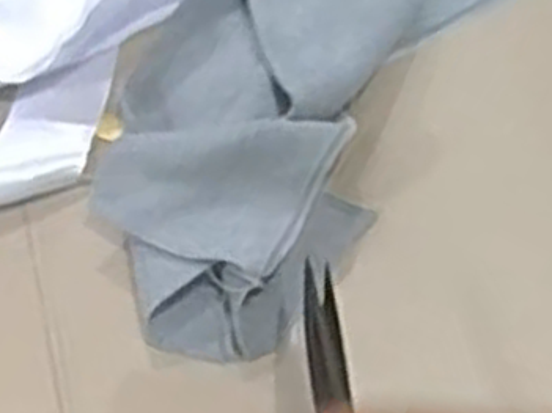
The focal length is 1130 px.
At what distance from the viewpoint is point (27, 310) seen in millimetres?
561

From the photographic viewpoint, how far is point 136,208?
0.55 meters

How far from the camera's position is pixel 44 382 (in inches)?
21.43

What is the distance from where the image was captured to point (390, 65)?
610 mm

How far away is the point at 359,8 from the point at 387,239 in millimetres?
122

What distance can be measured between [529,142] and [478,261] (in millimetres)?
82

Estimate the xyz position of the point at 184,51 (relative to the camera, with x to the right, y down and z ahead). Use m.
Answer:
(-0.050, -0.085, 0.625)

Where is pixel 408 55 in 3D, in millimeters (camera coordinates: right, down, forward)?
(72, -82, 616)

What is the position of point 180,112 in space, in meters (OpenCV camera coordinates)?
(-0.050, -0.049, 0.598)

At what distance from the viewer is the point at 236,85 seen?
1.934 feet

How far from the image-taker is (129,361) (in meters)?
0.55

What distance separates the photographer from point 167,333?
1.789 ft

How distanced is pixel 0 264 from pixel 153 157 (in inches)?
3.85

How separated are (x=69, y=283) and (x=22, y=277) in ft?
0.08

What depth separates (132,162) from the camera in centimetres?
55.6

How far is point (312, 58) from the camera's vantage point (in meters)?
0.57

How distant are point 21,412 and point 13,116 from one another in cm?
15.8
